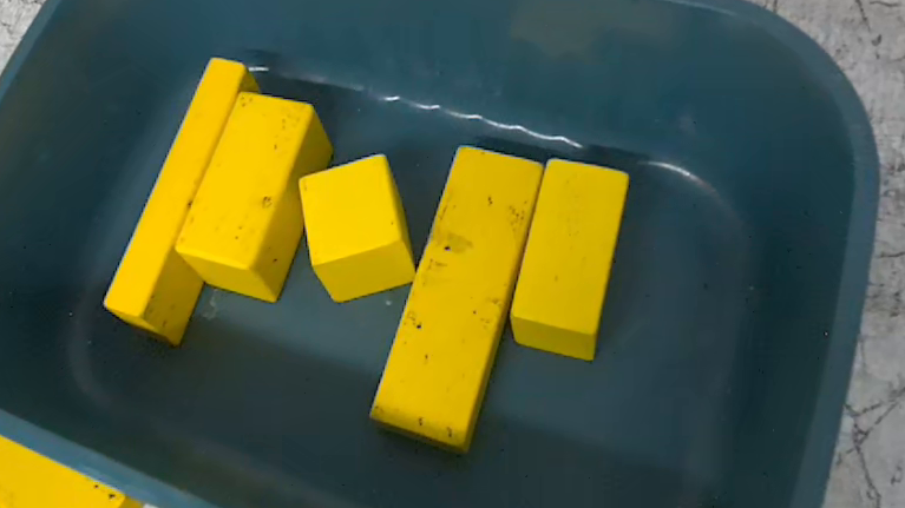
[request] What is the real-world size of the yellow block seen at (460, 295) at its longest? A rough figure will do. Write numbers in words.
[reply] Nine centimetres.
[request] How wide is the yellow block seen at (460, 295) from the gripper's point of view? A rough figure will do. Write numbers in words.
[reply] Three centimetres.
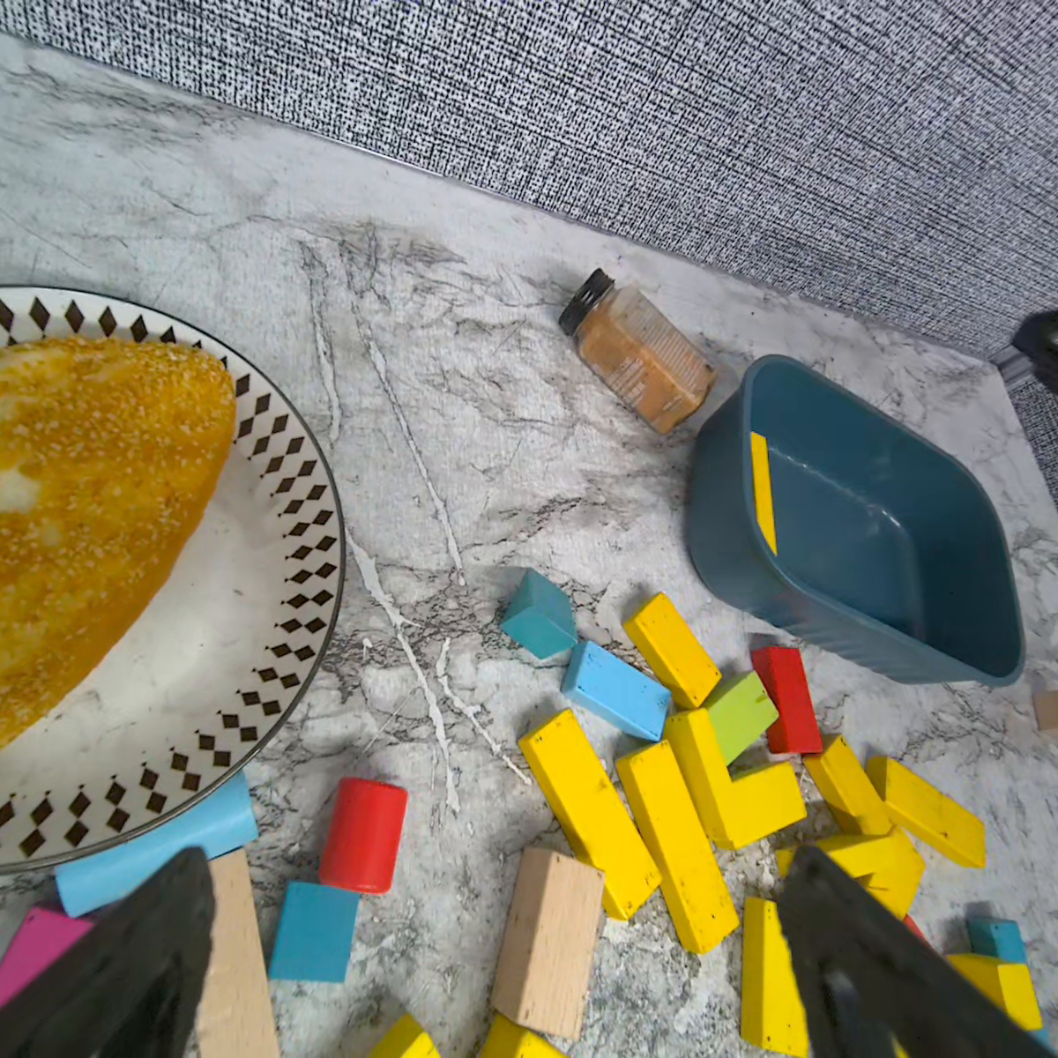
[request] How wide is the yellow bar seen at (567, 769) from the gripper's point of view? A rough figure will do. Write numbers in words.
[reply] Three centimetres.
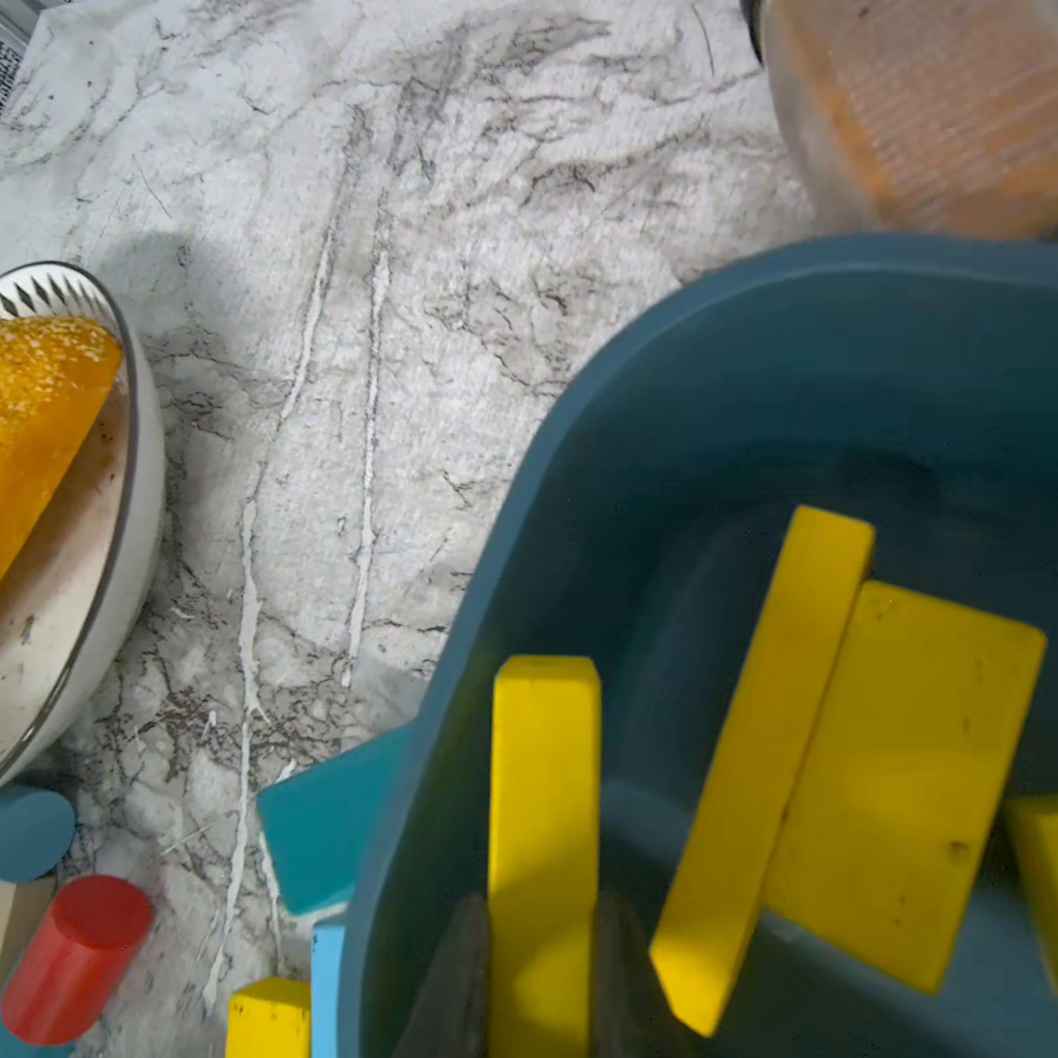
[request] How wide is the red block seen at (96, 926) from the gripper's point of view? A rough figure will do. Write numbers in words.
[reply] Three centimetres.
